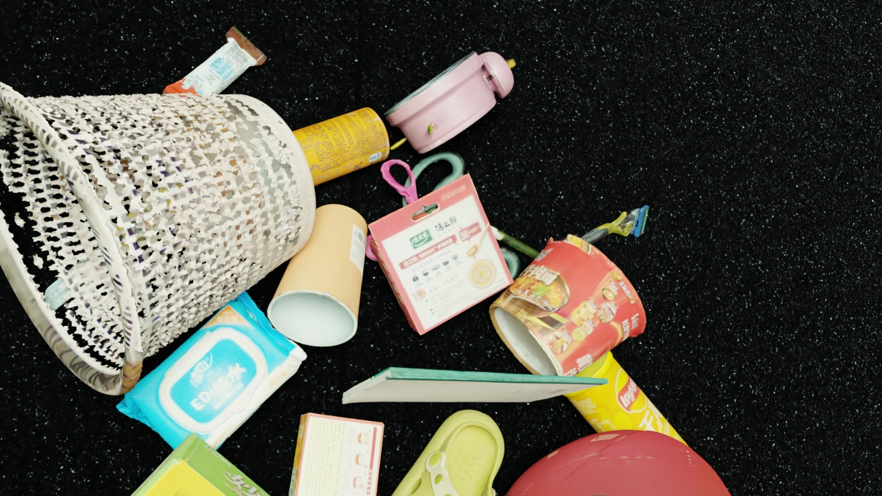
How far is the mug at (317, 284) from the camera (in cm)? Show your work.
Opposite edges: (359, 213), (297, 342)
Actual size parallel to the image plane ≈ 13.4 cm
Apparent size = sqrt((359 - 297)^2 + (342 - 213)^2) = 143 px
Focal length ≈ 630 px
Depth = focal length * actual size / apparent size = 630 * 13.4 / 143 = 59.0 cm
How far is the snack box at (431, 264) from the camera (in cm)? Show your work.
Opposite edges: (414, 200), (470, 308)
Actual size parallel to the image plane ≈ 12.2 cm
Apparent size = sqrt((470 - 414)^2 + (308 - 200)^2) = 122 px
Depth = focal length * actual size / apparent size = 630 * 12.2 / 122 = 63.0 cm
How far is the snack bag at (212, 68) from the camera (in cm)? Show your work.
Opposite edges: (163, 93), (235, 27)
Actual size parallel to the image plane ≈ 9.7 cm
Apparent size = sqrt((235 - 163)^2 + (93 - 27)^2) = 98 px
Depth = focal length * actual size / apparent size = 630 * 9.7 / 98 = 62.4 cm
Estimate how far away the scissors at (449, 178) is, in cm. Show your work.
Opposite edges: (367, 255), (519, 256)
Actual size parallel to the image plane ≈ 16.6 cm
Apparent size = sqrt((519 - 367)^2 + (256 - 255)^2) = 152 px
Depth = focal length * actual size / apparent size = 630 * 16.6 / 152 = 68.8 cm
